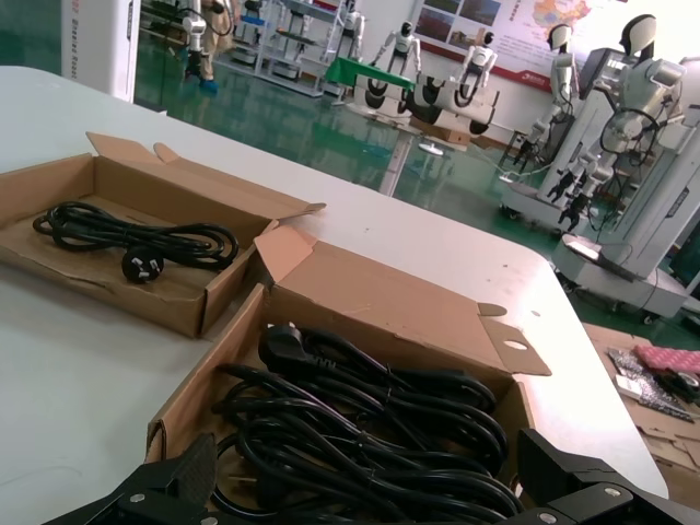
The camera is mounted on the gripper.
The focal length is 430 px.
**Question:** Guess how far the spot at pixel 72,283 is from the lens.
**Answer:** Approx. 0.343 m

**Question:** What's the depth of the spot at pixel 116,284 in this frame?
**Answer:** Approx. 0.346 m

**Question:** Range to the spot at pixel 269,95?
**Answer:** Approx. 4.446 m

